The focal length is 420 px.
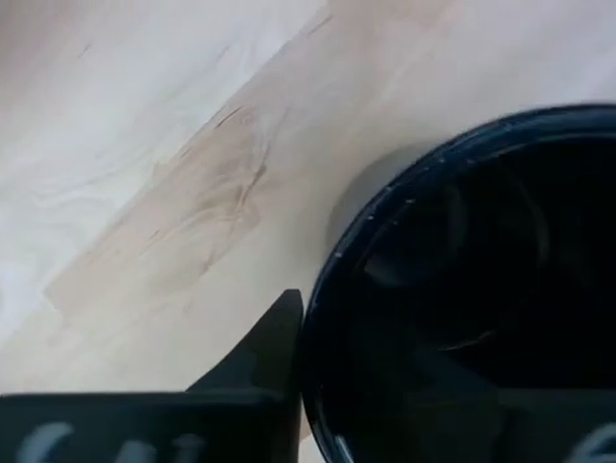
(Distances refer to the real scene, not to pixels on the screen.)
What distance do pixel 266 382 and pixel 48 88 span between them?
16.6cm

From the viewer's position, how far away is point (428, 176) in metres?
0.082

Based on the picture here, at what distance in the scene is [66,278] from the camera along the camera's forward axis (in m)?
0.180

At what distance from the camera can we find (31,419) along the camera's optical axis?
33 millimetres

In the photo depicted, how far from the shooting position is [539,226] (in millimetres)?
143

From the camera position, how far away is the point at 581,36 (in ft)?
0.513

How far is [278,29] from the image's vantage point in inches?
6.21

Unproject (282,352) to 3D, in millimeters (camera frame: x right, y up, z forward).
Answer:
(-4, -20, 70)

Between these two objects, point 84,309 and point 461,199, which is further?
point 84,309

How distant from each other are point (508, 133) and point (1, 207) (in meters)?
0.197

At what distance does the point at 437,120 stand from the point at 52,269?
0.175m

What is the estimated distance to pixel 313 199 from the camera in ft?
0.558

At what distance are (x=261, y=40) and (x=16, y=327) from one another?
0.170 meters

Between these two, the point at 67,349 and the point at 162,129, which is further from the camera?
the point at 67,349

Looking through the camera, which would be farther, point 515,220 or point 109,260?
point 109,260

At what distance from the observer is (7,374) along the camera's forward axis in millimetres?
191

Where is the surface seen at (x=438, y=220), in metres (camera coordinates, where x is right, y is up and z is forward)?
(0.048, 0.004, 0.161)

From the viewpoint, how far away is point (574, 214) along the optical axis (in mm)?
132

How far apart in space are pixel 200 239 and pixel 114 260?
0.041 m

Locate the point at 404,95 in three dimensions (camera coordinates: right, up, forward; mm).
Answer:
(36, 52, 162)

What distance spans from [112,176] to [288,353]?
5.32 inches
